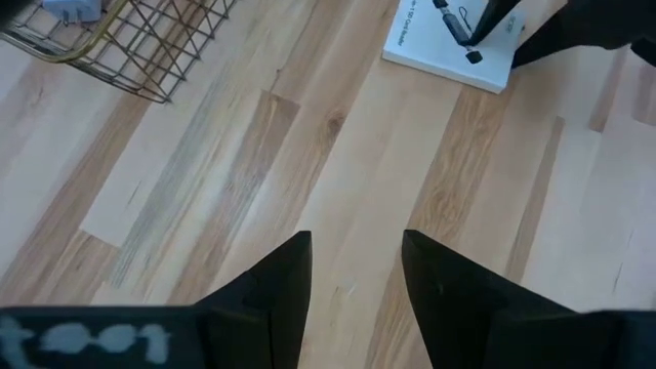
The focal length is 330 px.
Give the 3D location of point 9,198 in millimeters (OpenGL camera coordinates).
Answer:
(-287, -10, -294)

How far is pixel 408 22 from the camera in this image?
307 millimetres

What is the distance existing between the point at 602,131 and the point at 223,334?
0.380 meters

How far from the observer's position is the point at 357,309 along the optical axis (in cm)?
27.6

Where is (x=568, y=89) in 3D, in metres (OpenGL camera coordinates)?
(0.226, 0.093, -0.311)

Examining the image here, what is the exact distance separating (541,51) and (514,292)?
0.284 metres

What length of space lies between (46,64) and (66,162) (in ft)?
0.343

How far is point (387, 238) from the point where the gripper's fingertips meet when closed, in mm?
183

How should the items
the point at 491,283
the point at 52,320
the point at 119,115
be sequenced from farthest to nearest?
the point at 119,115
the point at 491,283
the point at 52,320

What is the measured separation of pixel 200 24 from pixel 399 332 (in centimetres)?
31.8

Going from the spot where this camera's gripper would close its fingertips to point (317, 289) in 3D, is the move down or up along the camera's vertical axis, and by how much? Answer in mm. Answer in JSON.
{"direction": "down", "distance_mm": 67}

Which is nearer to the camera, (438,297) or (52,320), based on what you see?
(52,320)

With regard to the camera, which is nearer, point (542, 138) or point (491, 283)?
point (491, 283)

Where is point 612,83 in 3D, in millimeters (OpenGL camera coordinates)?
(268, 99, -312)

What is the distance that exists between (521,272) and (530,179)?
3.23 inches

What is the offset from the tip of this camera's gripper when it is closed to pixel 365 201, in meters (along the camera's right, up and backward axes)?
(0.021, 0.007, -0.183)

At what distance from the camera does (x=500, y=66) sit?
30.1cm

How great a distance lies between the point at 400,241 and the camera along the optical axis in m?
0.286

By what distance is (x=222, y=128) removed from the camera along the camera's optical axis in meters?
0.306

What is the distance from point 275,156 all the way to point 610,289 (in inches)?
12.19

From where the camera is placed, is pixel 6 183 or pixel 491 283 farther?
pixel 6 183

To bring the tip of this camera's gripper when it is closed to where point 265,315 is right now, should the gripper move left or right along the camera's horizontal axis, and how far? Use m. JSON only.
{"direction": "left", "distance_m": 0.021}

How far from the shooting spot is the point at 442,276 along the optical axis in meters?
0.076

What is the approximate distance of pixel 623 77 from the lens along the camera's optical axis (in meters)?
0.314

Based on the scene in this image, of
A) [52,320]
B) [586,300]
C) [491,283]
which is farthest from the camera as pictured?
[586,300]

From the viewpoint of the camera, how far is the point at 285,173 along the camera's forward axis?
0.298 meters

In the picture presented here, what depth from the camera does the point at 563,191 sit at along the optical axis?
29.3cm
